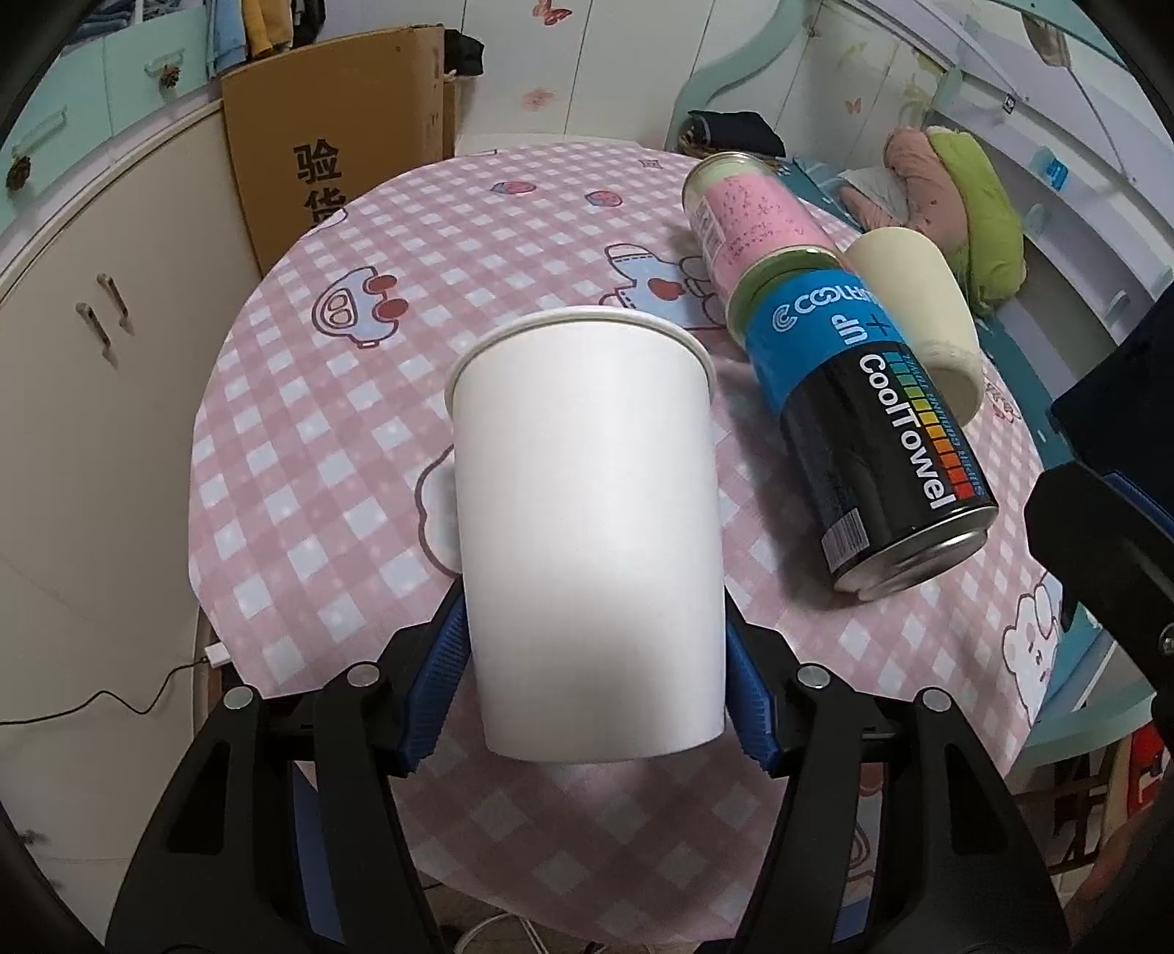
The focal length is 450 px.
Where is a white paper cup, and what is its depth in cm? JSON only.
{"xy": [588, 521], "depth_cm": 7.9}
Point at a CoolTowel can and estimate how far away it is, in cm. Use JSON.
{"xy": [902, 498], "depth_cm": 10.1}
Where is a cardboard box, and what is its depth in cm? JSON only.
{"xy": [295, 150], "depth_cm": 58.7}
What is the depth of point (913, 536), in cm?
9.7
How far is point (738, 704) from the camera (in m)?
0.083
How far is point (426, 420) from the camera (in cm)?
15.6
